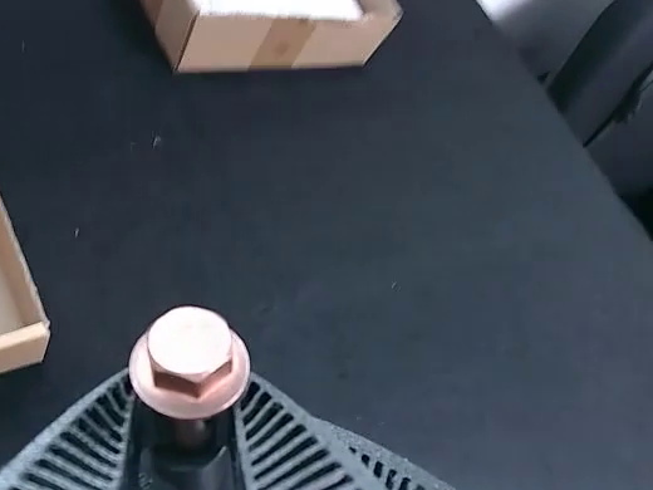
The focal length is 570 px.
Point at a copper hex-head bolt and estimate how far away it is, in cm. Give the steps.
Position in the image: (188, 363)
Edge pixels: (150, 406), (229, 327)
Size in pixels = √((229 - 150)² + (406 - 327)²) = 112 px
Physical size ≈ 2.1 cm
Distance = focal length × physical size / size in pixels = 570 × 2.1 / 112 = 10.7 cm
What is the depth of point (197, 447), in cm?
11.8
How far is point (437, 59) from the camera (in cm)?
53.3
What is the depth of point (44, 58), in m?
0.356
